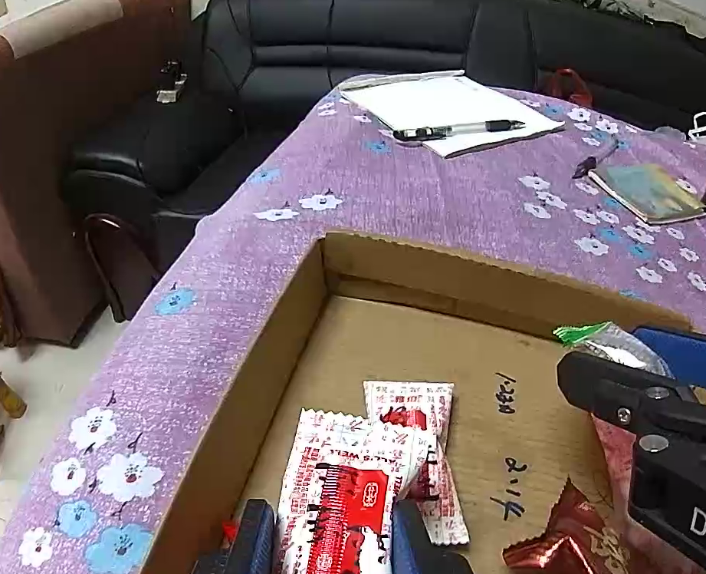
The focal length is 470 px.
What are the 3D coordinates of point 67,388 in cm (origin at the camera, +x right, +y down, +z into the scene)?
(-80.2, 25.0, 112.4)

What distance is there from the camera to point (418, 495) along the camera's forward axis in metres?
0.15

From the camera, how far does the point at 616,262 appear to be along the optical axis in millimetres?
292

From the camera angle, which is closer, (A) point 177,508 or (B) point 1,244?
(A) point 177,508

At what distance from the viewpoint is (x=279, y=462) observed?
177 millimetres

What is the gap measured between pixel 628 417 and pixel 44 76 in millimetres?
1257

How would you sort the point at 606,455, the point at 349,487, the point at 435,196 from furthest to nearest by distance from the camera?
1. the point at 435,196
2. the point at 606,455
3. the point at 349,487

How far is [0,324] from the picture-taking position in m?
1.09

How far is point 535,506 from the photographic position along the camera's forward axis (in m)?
0.16

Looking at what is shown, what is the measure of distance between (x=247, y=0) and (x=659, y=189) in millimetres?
1306

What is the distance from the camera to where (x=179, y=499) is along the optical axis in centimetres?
13.0

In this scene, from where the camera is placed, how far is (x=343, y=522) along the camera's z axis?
0.346ft

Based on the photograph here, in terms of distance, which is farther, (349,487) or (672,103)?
(672,103)

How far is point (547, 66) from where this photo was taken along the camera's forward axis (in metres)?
1.16

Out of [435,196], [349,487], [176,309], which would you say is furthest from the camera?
[435,196]

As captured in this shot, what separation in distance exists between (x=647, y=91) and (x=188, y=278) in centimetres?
143.0

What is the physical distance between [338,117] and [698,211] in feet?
1.19

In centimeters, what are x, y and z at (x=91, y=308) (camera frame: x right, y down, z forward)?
(-77.6, 3.4, 125.6)

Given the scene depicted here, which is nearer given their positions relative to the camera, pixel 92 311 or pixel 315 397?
pixel 315 397

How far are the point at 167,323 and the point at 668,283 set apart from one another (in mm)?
321

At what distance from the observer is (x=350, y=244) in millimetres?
234

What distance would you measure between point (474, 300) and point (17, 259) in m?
1.19

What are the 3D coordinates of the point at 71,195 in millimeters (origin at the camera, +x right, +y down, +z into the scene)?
(-717, -275, 1060)
